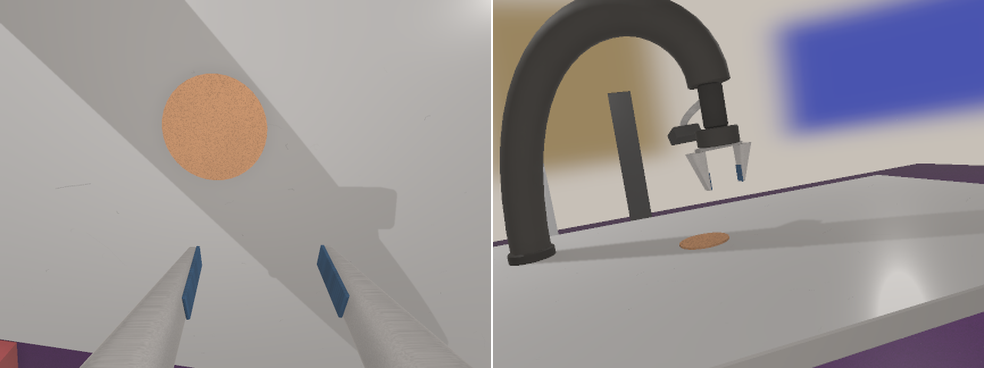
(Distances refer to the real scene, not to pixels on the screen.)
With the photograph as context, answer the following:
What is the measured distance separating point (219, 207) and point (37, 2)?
218 millimetres

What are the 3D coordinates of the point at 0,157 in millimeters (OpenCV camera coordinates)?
(-235, -25, 195)

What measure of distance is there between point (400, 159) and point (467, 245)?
0.599 ft

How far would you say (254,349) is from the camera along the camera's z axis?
1.142ft

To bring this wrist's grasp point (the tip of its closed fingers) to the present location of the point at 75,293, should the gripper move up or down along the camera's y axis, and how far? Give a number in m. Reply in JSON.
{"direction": "down", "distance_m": 0.104}

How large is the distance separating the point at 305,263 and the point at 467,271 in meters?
0.243

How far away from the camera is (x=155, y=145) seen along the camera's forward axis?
198 millimetres

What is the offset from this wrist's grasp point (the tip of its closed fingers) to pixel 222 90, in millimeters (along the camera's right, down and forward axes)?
(-28, -125, 56)

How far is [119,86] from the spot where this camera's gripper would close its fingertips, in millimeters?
181

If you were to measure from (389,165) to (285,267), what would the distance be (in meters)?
0.177

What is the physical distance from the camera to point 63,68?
0.168 metres

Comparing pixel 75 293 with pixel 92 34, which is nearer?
pixel 92 34

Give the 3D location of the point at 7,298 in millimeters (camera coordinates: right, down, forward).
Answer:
(-315, 152, 270)

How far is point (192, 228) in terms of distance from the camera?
0.240 m

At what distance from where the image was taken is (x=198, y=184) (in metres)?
0.217

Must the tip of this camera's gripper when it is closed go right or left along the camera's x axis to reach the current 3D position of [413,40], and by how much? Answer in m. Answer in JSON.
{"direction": "right", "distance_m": 0.135}

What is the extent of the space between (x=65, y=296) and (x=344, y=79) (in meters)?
0.424

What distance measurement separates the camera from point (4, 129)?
0.608ft

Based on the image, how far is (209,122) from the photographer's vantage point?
0.188 meters

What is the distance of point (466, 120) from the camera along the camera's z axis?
20.4 centimetres

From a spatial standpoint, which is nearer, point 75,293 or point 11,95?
point 11,95

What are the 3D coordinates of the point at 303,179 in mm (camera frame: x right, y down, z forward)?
(63, -5, 222)

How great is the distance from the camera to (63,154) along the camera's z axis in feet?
0.646

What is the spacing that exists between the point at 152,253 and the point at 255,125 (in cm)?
19.8

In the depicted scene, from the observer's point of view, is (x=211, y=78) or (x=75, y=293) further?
(x=75, y=293)
